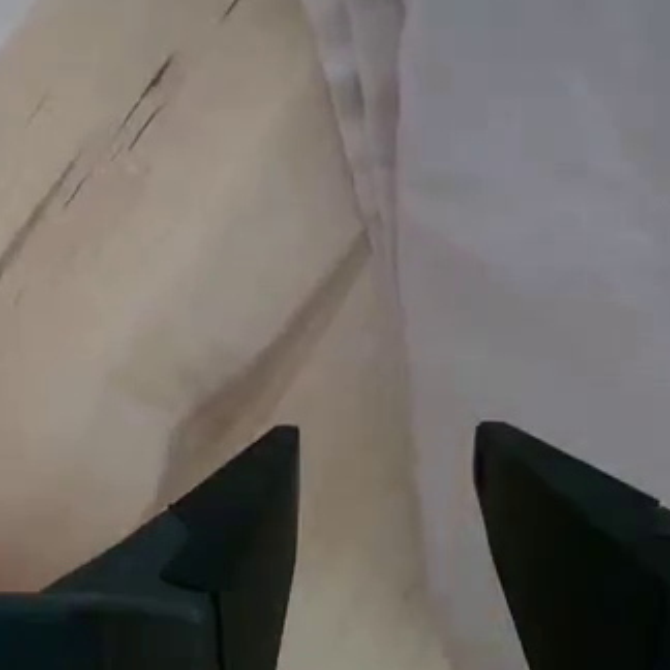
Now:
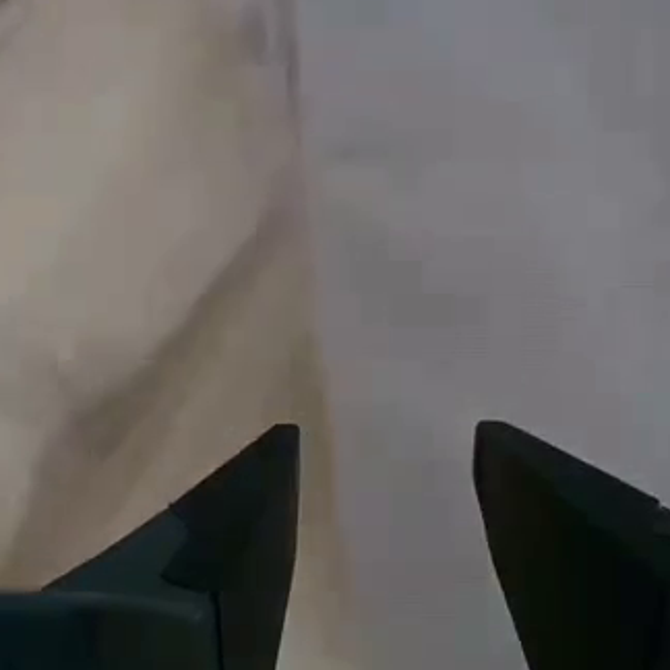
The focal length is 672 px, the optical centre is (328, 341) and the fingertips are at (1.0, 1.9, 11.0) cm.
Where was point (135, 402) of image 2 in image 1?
[244, 394]
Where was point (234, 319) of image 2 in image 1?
[328, 324]
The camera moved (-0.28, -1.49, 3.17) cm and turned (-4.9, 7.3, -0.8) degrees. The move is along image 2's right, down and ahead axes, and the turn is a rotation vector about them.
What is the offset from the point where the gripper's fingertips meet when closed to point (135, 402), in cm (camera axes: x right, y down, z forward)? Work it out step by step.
Match in image 1: (244, 394)
Lens distortion: small
Without the rotation = (244, 394) rotated by (4.9, -7.3, 0.8) degrees = (155, 335)
Disparity in y = 335 - 402 = -67 px
Pixels from centre = 335 - 341 = -6 px
Depth = (focal length * move down - pixels from centre * move ahead) / disparity = (672 * (-1.49) - (-6) * 3.17) / (-67) = (-1001.28 - (-19.02)) / (-67) = -982.26 / (-67) = 14.7 cm
Right of the camera = (x - centre x) * depth / focal length = (135 - 328) * 14.7 / 672 = -4.2 cm
Down from the camera = (y - centre y) * depth / focal length = (402 - 341) * 14.7 / 672 = 1.3 cm
Offset = (right, down, depth) - fingertips = (-4.2, 1.3, 14.7) - (1.0, 1.9, 11.0) = (-5.2, -0.6, 3.7) cm
Would closing now pinch that exact spot? no
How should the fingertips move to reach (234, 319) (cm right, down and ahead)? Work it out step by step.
Match in image 1: (328, 324)
Lens distortion: small
Without the rotation = (328, 324) rotated by (4.9, -7.3, 0.8) degrees = (242, 265)
Disparity in y = 265 - 319 = -54 px
Pixels from centre = 265 - 341 = -76 px
Depth = (focal length * move down - pixels from centre * move ahead) / disparity = (672 * (-1.49) - (-76) * 3.17) / (-54) = (-1001.28 - (-240.92)) / (-54) = -760.36 / (-54) = 14.1 cm
Right of the camera = (x - centre x) * depth / focal length = (234 - 328) * 14.1 / 672 = -2.0 cm
Down from the camera = (y - centre y) * depth / focal length = (319 - 341) * 14.1 / 672 = -0.5 cm
Offset = (right, down, depth) - fingertips = (-2.0, -0.5, 14.1) - (1.0, 1.9, 11.0) = (-3.0, -2.4, 3.1) cm
Would closing now pinch that exact spot? no
